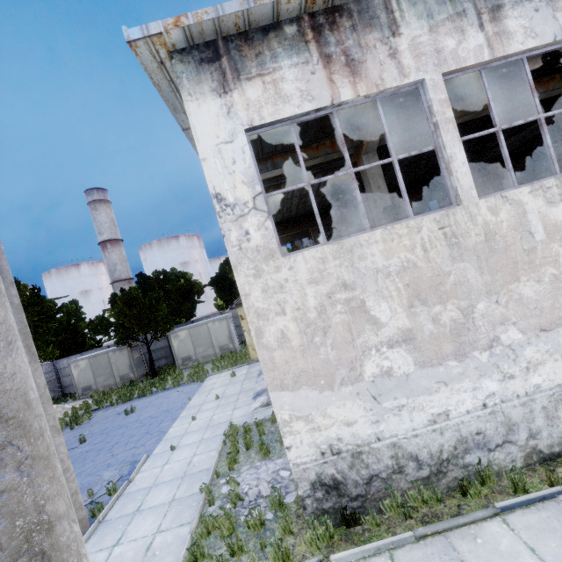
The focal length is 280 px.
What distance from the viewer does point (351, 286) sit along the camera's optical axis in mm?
5543

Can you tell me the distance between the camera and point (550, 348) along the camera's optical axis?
559cm

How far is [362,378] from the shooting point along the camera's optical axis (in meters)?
5.53

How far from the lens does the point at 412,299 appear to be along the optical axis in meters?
5.56

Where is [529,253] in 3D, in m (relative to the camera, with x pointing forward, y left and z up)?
(5.61, -4.97, 0.55)

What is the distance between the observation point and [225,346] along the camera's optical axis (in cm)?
2467

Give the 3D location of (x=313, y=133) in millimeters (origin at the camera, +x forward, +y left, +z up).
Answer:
(10688, -1219, 5628)

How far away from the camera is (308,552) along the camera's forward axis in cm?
516

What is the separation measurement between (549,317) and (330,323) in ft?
14.3

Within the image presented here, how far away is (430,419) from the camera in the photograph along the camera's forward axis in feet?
18.2

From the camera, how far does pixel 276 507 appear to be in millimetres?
6371

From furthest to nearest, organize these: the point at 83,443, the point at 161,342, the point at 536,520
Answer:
1. the point at 161,342
2. the point at 83,443
3. the point at 536,520

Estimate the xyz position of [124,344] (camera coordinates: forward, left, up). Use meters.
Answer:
(23.14, 12.91, -5.24)

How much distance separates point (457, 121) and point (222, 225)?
27.8ft

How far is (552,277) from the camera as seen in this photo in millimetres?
5609

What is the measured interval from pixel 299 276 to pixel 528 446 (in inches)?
223

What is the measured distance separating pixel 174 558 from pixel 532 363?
8.36m

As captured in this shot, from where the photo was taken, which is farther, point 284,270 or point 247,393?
point 247,393

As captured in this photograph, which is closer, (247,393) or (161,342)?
(247,393)

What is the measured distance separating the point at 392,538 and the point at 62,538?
5.72 metres

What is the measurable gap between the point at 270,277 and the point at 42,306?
18932 mm

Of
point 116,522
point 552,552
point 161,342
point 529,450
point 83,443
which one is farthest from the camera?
point 161,342
